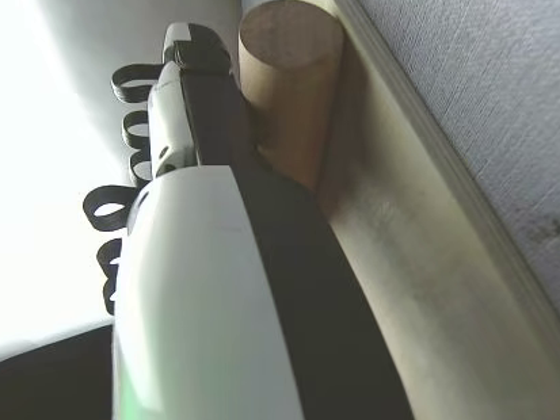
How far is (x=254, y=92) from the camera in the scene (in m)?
0.113

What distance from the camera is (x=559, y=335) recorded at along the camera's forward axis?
72 mm

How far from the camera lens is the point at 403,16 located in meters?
0.097

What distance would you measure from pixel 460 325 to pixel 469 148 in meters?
0.042

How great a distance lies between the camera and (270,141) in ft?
0.403

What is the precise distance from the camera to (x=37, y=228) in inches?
13.94

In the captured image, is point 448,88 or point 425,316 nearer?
point 448,88

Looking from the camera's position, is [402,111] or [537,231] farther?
[402,111]

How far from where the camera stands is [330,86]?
114 mm

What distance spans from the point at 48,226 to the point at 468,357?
349 millimetres

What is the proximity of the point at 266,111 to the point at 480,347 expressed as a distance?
0.079m

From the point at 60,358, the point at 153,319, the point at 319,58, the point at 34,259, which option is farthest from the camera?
the point at 60,358

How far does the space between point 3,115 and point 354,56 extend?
0.791 ft

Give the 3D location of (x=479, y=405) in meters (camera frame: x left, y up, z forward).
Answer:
(-0.049, -0.048, 0.097)

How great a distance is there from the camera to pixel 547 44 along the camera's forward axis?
0.062 metres

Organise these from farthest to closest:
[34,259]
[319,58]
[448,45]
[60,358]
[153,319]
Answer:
[60,358], [34,259], [319,58], [448,45], [153,319]

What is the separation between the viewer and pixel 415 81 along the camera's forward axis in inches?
3.89

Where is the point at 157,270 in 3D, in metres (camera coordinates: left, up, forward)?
(0.018, -0.009, 0.065)

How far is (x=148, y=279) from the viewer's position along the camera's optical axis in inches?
2.57

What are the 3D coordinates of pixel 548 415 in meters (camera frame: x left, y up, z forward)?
(-0.051, -0.039, 0.074)

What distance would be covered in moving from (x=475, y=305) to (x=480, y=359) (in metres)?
0.014

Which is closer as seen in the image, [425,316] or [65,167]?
[425,316]

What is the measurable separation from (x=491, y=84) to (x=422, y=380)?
8.9cm
